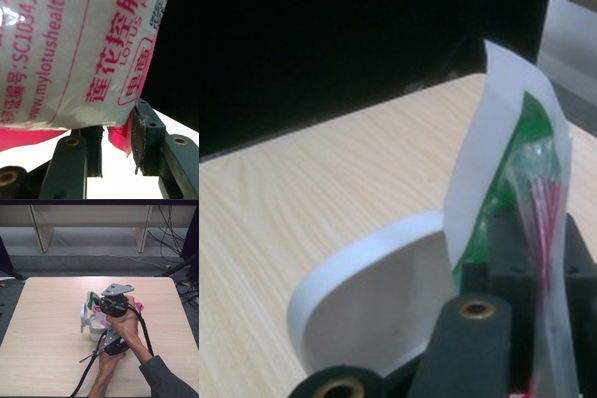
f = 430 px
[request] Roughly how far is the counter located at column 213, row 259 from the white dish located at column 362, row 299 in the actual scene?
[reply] 10.5 inches
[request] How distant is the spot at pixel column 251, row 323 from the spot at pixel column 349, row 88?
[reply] 30.3 inches
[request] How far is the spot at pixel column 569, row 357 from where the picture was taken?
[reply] 2.8 inches
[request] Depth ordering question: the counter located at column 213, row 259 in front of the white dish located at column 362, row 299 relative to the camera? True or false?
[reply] false
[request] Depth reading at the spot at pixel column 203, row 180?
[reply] 17.7 inches
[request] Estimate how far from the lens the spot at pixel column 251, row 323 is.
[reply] 13.0 inches
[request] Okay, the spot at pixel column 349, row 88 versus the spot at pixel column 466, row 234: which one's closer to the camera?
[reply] the spot at pixel column 466, row 234
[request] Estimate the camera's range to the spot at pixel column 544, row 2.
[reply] 46.4 inches
